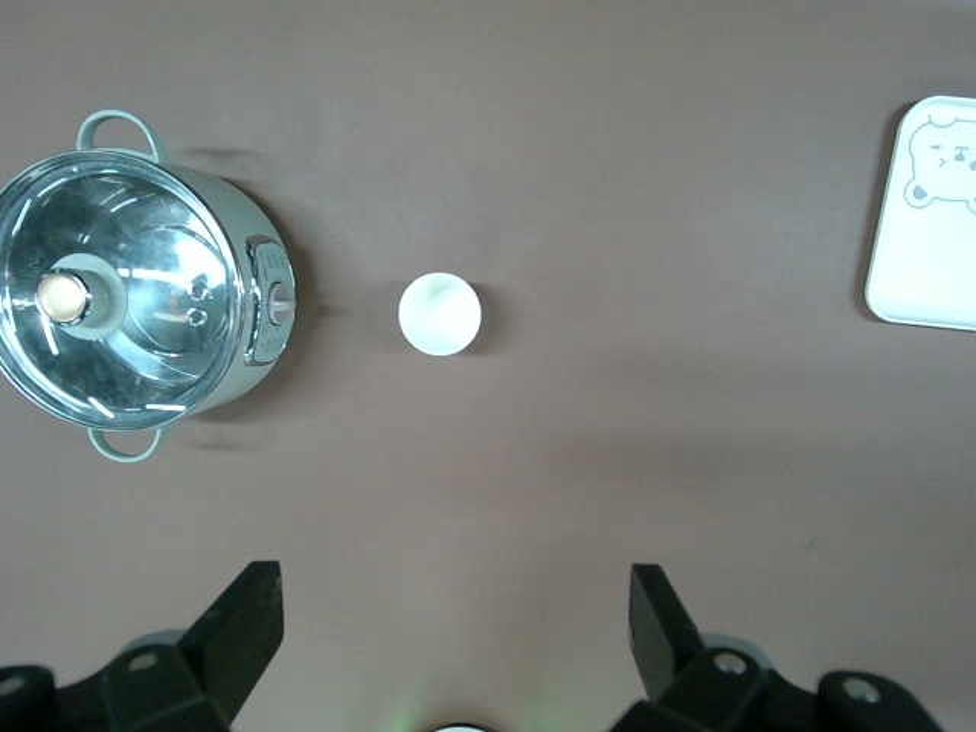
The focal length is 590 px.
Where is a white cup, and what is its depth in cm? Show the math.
Pixel: (438, 304)
Edge pixels: (398, 314), (481, 314)
Size in pixels = 481 − 398 = 83 px
Physical size ≈ 7.7 cm
Depth = focal length × physical size / size in pixels = 590 × 7.7 / 83 = 54.7 cm
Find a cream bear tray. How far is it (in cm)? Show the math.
Pixel: (923, 263)
Edge pixels: (921, 101), (921, 324)
Size in pixels = 324 − 101 = 223 px
Physical size ≈ 22.0 cm
Depth = focal length × physical size / size in pixels = 590 × 22.0 / 223 = 58.2 cm
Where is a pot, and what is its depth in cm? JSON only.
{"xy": [147, 285], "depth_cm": 58.0}
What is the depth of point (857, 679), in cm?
10.3
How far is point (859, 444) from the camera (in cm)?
63.7
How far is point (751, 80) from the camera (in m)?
0.585
